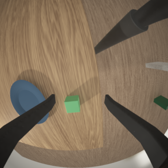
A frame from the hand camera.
### If the end effector should aim straight at the plate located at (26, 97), what in-plane move is needed (millimetres)? Answer in JSON. Count left and down as positive.
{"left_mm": 195, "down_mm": 66}

### Can you tell me how I should move the hand, sideways, vertically and forward or back, to get to the block (millimetres)? Answer in JSON. Positive means left and down and forward.
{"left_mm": 19, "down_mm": 56, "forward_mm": 81}

